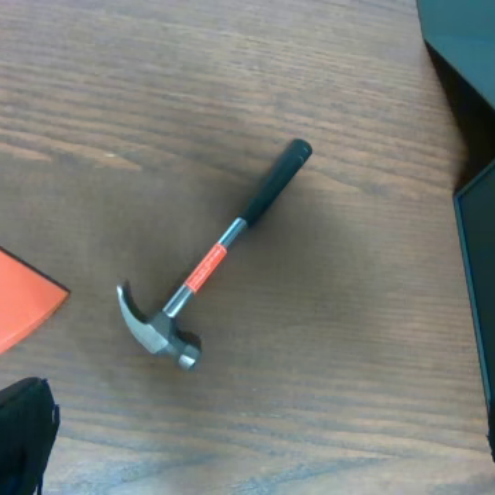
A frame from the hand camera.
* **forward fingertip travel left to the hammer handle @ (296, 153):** 26 centimeters
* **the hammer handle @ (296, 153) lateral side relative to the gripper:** right
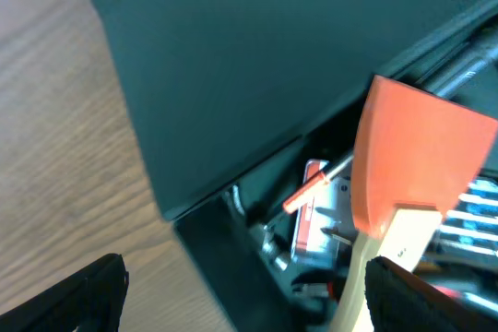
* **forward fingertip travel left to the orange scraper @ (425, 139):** 6 centimeters
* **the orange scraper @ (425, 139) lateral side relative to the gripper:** right
